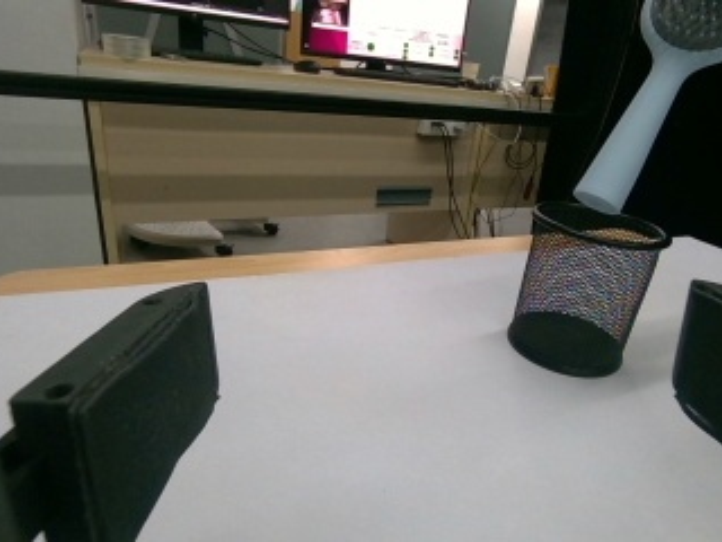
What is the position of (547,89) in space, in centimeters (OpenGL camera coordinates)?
(66.3, 64.6, -169.9)

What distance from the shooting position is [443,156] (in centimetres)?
164.1

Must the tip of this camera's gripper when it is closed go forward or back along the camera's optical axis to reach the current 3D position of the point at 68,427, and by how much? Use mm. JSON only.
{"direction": "back", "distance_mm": 54}

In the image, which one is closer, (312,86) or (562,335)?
(562,335)

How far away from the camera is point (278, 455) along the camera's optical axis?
24.0 cm

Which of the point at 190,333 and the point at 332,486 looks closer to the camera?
the point at 190,333

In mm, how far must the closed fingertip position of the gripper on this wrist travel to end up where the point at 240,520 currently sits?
149

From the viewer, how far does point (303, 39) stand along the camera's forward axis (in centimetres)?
165.7

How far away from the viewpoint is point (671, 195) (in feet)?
3.803

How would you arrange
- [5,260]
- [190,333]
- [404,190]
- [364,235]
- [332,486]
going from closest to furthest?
[190,333]
[332,486]
[5,260]
[404,190]
[364,235]

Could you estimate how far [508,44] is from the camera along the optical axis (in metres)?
4.033

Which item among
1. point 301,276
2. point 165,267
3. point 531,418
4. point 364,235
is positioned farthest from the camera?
point 364,235

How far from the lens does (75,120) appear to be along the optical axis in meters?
1.197

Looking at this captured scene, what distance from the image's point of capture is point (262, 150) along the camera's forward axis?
142.2 centimetres

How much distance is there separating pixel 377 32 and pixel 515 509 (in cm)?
176.3

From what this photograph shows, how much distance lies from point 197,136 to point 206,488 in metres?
1.262

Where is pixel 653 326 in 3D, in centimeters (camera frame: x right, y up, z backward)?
(24.7, -4.7, -39.8)

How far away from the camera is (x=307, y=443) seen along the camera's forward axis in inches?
9.78

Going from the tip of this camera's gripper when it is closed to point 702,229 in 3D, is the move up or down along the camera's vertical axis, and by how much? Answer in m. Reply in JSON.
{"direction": "up", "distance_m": 0.104}

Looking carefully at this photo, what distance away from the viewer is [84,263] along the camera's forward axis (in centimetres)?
132.7

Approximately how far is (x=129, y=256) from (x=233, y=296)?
1665 mm

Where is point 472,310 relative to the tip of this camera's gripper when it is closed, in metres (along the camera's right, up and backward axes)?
(0.076, -0.025, -0.289)

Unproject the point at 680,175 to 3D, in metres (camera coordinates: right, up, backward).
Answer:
(0.776, 0.233, -1.137)

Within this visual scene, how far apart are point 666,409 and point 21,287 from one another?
491 millimetres

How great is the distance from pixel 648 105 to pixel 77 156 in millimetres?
1284

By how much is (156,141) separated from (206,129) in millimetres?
128

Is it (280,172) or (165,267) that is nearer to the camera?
(165,267)
